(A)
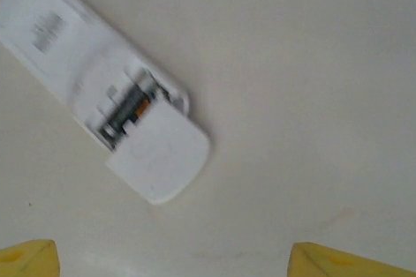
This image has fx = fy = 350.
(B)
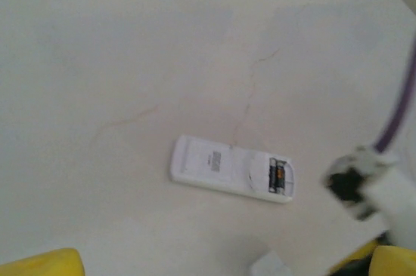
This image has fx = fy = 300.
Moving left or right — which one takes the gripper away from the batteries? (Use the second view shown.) Left.
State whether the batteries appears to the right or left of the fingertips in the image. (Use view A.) Left.
